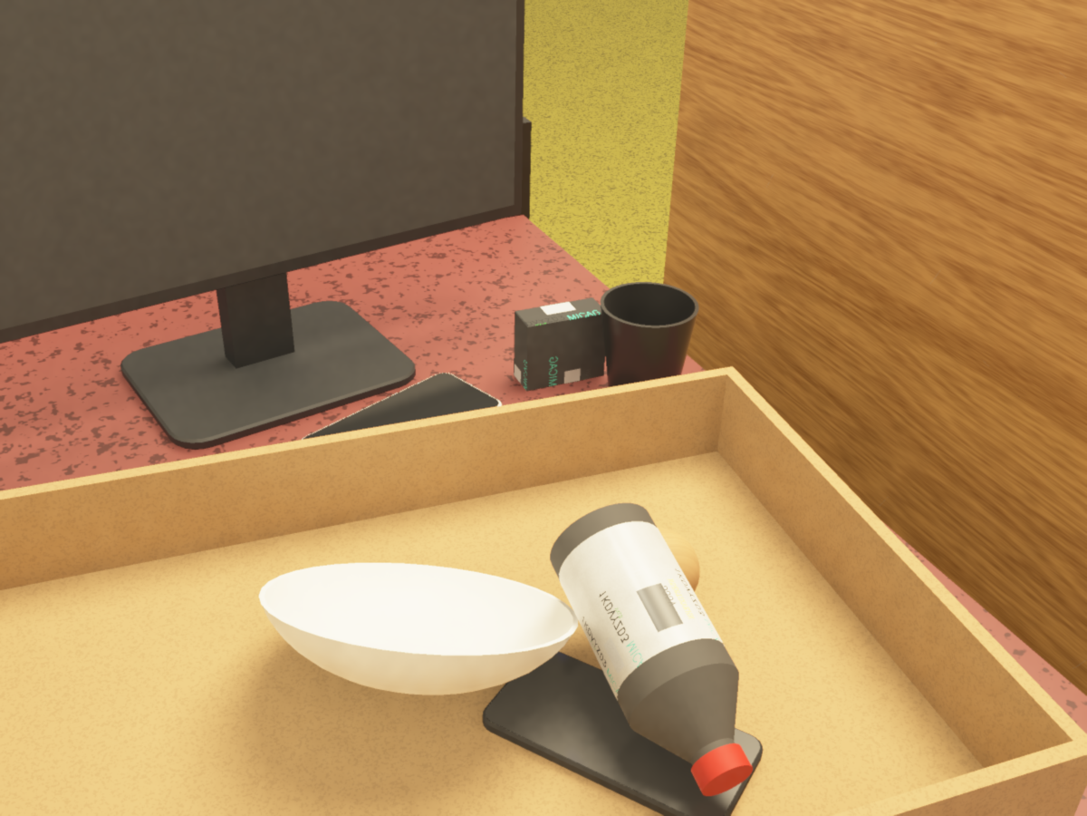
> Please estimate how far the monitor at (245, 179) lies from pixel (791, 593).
52.5cm
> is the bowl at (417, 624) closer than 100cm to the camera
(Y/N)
Y
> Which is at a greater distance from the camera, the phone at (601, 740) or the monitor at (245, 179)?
The monitor
